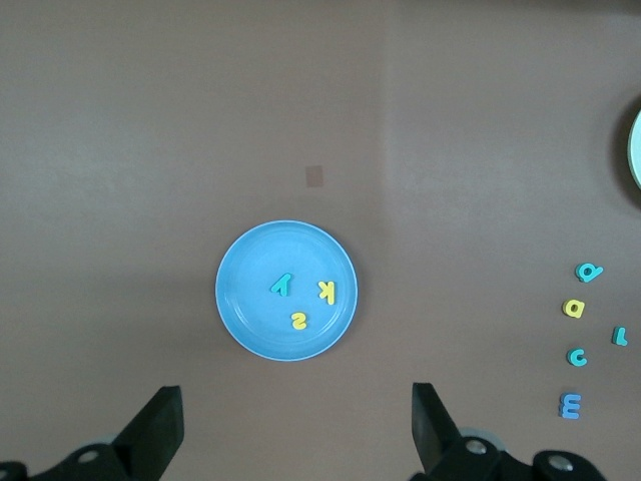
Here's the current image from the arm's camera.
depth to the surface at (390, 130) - 55.0 centimeters
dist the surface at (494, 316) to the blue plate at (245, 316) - 36.0 centimeters
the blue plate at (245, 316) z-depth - 56.1 centimeters
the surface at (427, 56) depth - 54.4 centimeters
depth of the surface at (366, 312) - 56.5 centimeters
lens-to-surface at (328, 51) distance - 54.6 centimeters
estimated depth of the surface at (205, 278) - 56.7 centimeters
